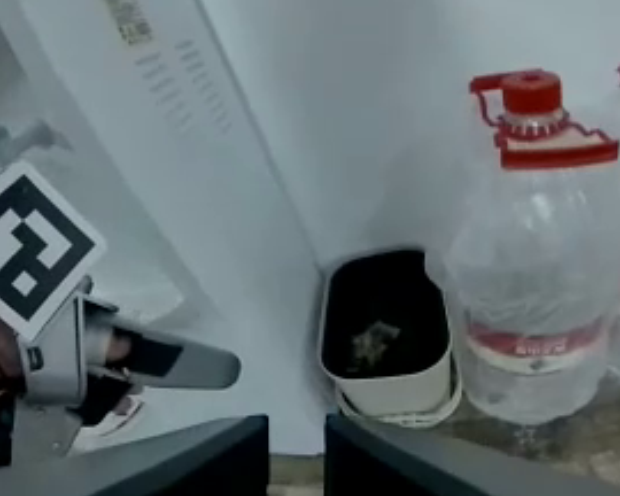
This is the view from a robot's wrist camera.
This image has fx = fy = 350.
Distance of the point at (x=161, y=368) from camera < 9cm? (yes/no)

No

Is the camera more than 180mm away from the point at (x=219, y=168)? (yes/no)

Yes

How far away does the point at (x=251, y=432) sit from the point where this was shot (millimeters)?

About 91mm

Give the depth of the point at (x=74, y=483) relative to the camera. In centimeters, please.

About 5.7cm

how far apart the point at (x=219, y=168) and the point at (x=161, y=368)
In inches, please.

About 10.2in

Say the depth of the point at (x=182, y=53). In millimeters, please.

About 348mm

